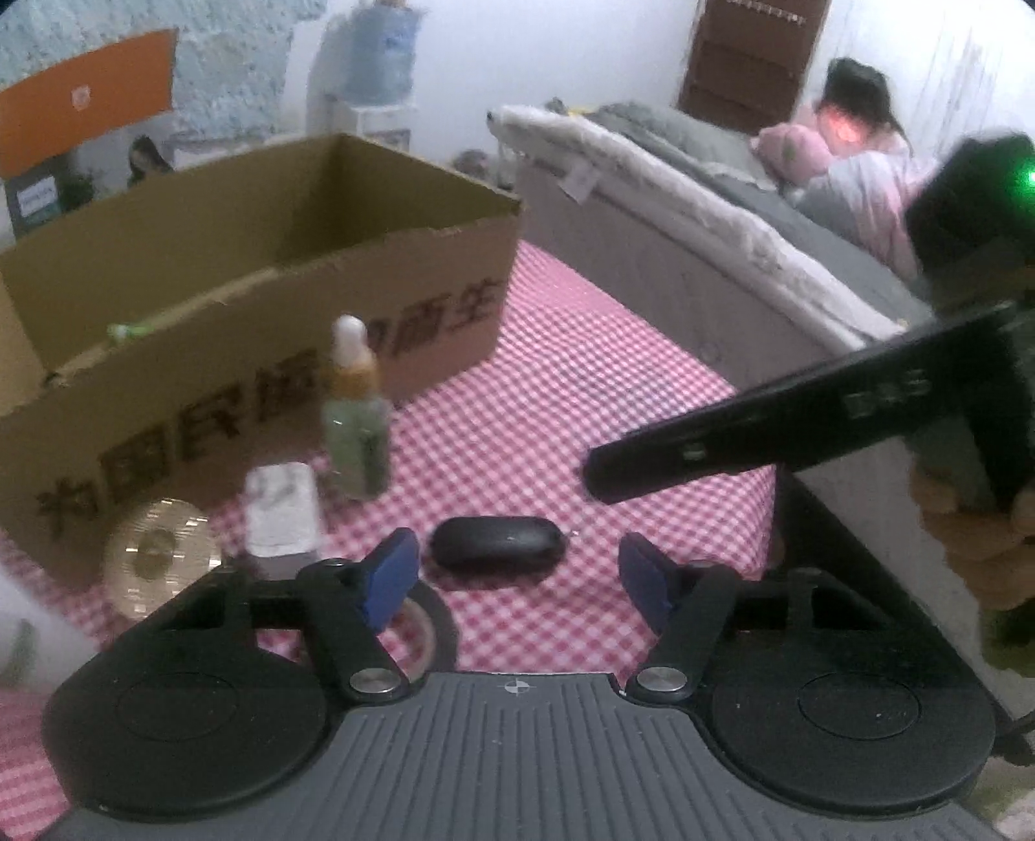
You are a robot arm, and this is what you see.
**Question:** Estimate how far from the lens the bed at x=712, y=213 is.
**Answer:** 53 centimeters or so.

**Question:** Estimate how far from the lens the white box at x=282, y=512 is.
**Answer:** 17 centimeters or so.

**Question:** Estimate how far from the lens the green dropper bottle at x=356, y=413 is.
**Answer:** 19 centimeters or so.

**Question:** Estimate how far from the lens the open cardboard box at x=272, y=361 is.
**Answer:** 19 centimeters or so.

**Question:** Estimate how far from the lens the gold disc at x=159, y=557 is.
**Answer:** 14 centimeters or so.

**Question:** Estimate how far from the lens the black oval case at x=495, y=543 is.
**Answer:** 21 centimeters or so.

